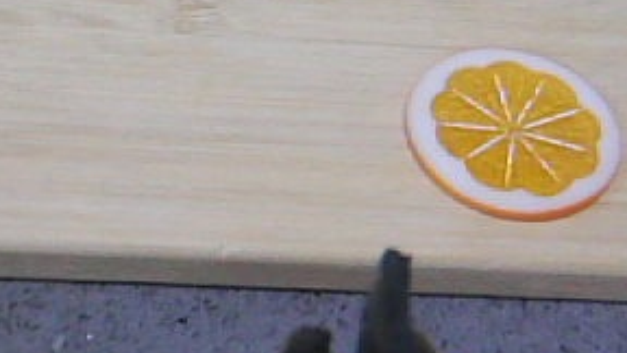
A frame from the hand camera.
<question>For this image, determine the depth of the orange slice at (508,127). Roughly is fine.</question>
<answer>11 inches</answer>
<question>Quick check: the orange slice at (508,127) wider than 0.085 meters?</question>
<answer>no</answer>
